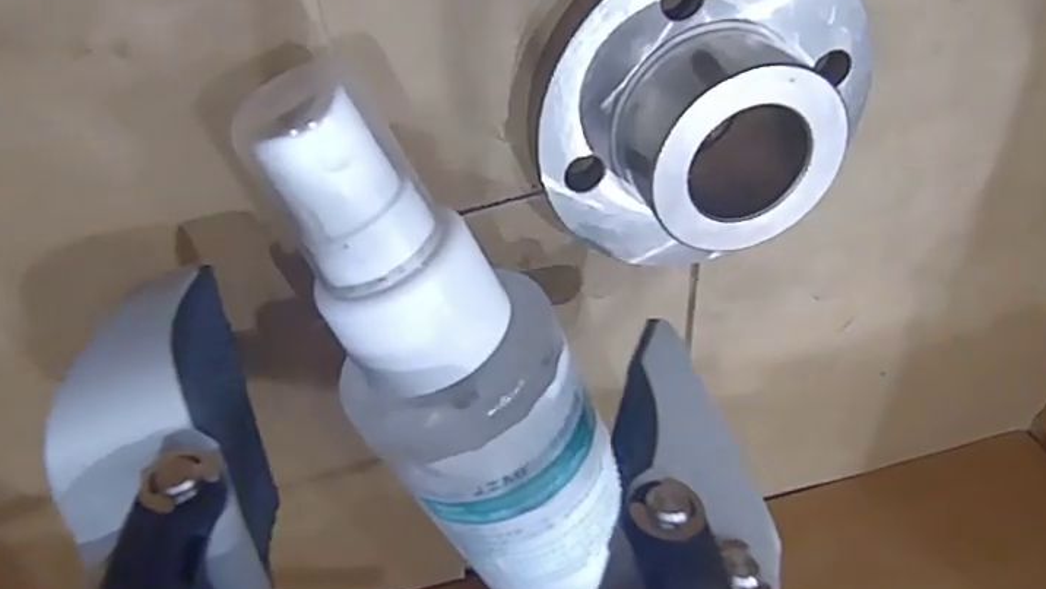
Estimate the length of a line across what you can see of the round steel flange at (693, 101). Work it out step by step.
Actual size ≈ 6.2 cm
Endpoints: (538, 154), (869, 43)
Apparent size = √((869 - 538)² + (154 - 43)²) = 349 px
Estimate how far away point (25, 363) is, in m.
0.140
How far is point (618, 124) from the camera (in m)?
0.118
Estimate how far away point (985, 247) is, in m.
0.164
